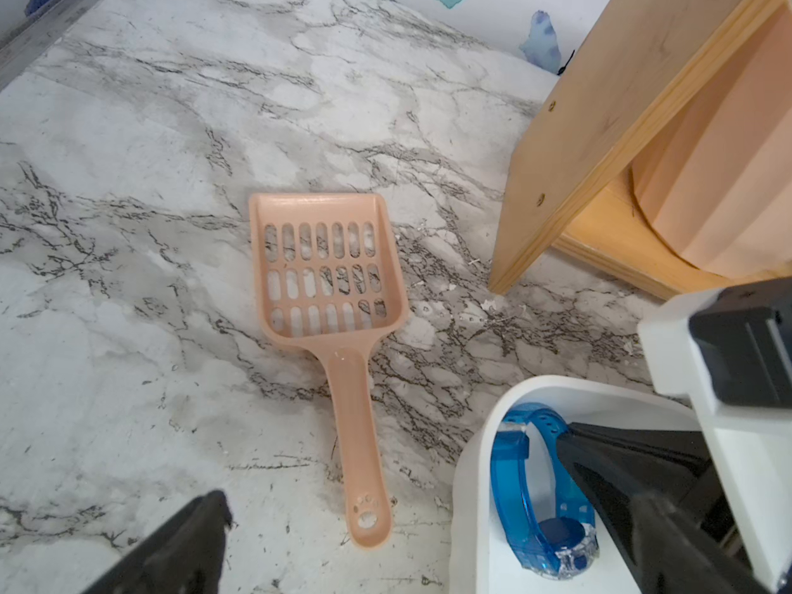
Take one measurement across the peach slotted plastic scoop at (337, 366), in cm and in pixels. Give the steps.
Actual span ≈ 18.9 cm
Endpoints: (322, 194), (354, 542)
Span in pixels = √((354 − 322)² + (542 − 194)²) = 349 px
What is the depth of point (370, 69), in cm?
39.1
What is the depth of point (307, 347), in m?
0.232
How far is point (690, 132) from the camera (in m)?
0.243
